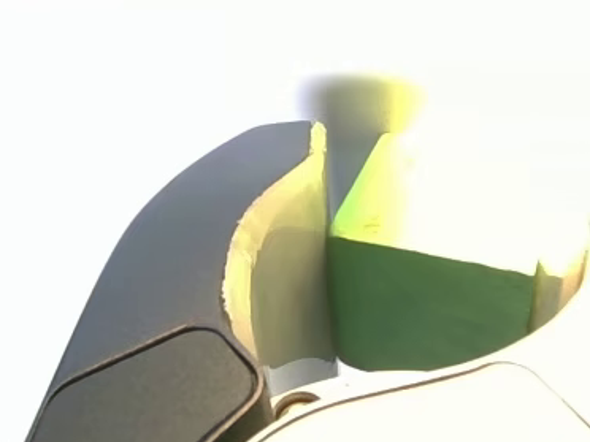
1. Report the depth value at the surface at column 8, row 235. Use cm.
25
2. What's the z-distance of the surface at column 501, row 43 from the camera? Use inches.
5
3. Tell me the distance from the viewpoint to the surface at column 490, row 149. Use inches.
5
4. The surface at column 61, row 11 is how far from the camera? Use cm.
16
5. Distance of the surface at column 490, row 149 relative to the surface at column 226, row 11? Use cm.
7
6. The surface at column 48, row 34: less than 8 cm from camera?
no
